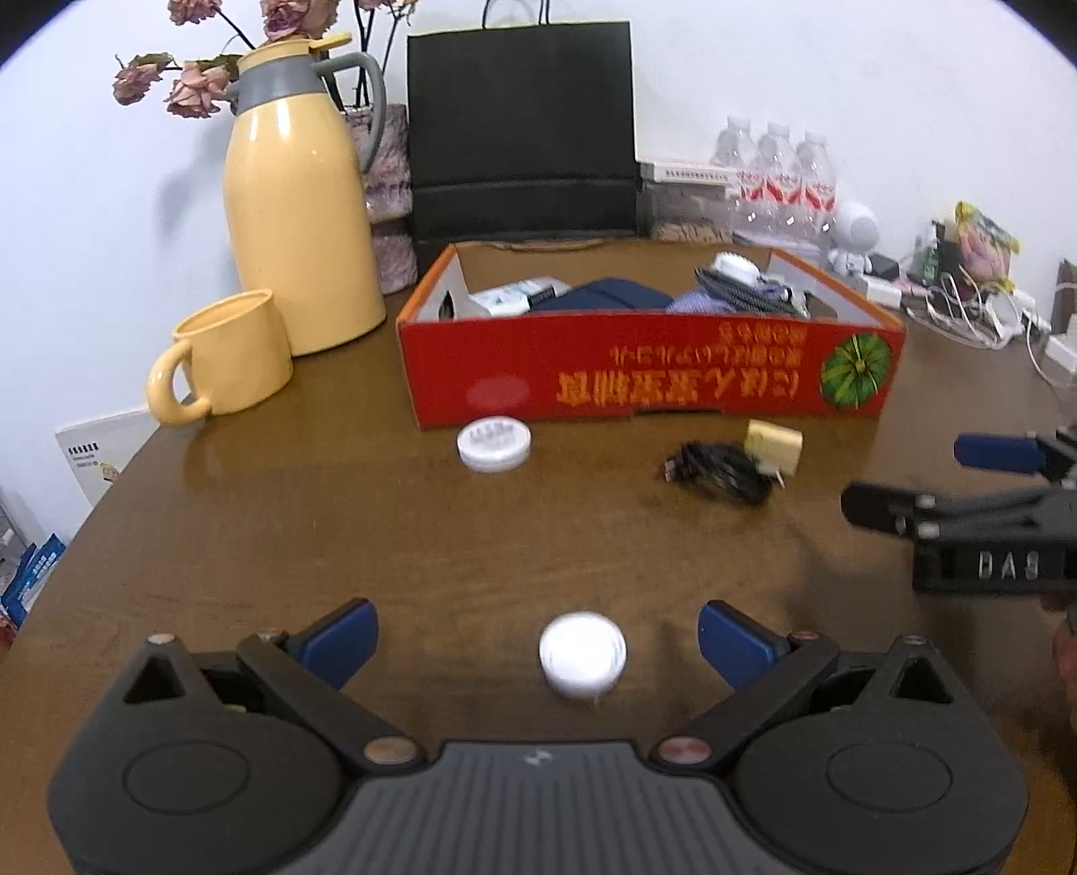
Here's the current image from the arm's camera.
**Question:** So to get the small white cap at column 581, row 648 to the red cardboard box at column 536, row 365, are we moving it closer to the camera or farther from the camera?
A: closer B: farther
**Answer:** B: farther

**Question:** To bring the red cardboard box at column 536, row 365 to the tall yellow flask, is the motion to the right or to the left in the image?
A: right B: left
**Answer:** B: left

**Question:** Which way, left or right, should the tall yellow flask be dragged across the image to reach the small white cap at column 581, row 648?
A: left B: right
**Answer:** B: right

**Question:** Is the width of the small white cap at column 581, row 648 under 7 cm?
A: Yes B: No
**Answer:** A: Yes

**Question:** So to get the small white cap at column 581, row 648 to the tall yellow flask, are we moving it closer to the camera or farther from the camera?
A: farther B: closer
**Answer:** A: farther

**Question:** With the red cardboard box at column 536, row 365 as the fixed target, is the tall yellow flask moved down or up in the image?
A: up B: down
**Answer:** B: down

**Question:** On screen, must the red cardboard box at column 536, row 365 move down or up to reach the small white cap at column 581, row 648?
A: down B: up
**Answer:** A: down

